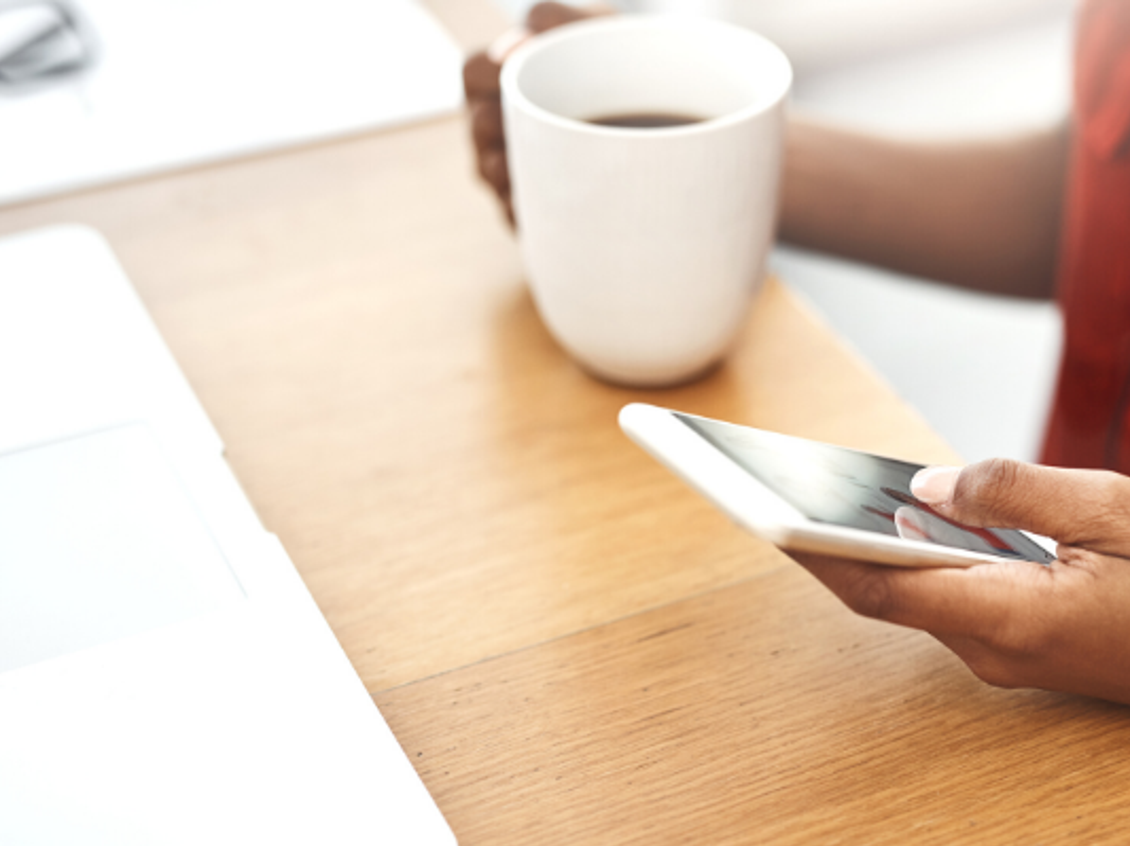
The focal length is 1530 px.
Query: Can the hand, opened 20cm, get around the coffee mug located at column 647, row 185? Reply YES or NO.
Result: YES.
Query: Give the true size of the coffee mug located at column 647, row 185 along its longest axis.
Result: Approx. 12.1cm.
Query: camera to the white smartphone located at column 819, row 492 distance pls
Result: Approx. 38.0cm.
